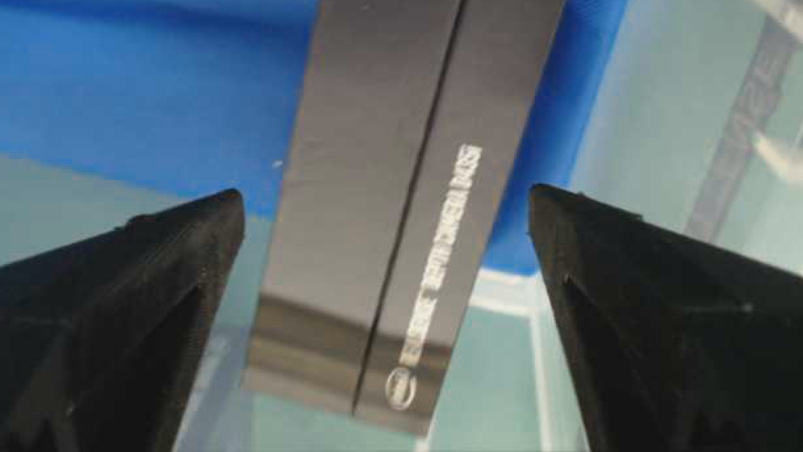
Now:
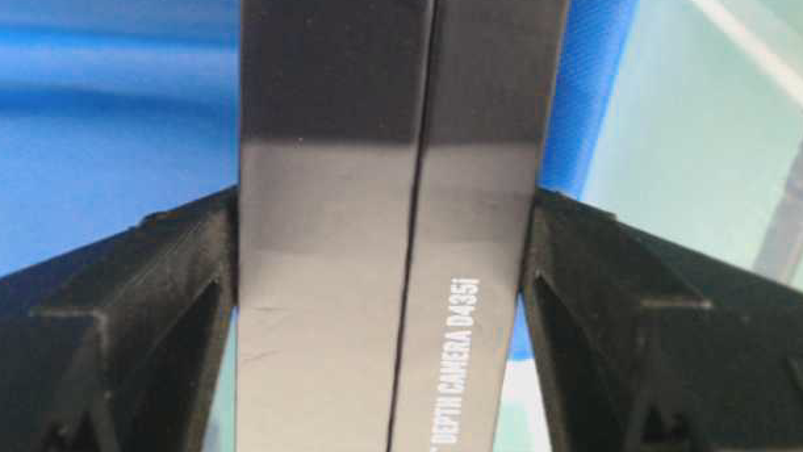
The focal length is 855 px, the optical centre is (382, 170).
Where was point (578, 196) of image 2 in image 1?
[587, 122]
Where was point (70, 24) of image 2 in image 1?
out of view
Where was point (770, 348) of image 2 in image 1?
on the gripper
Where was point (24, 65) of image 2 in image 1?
out of view
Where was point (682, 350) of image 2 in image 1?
on the gripper
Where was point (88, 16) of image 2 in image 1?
out of view
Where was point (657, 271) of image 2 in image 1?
on the gripper
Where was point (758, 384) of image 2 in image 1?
on the gripper
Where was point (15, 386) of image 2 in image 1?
on the gripper
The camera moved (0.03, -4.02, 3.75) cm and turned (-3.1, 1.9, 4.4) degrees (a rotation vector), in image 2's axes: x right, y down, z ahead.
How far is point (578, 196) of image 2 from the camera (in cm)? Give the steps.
In image 1: (587, 122)
Lens distortion: small
With the camera's turn undone = (587, 122) rotated by (3.1, -1.9, -4.4) degrees = (552, 61)
Parallax in y = 61 − 196 = -135 px
Pixels from centre = 61 − 170 = -109 px
Depth = (focal length × move down − pixels from centre × move ahead) / parallax = (855 × (-4.02) − (-109) × 3.75) / (-135) = (-3437.1 − (-408.75)) / (-135) = -3028.35 / (-135) = 22.4 cm
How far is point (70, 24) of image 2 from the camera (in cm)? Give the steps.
In image 1: out of view, so can't triangulate
Depth ≈ 22.2 cm
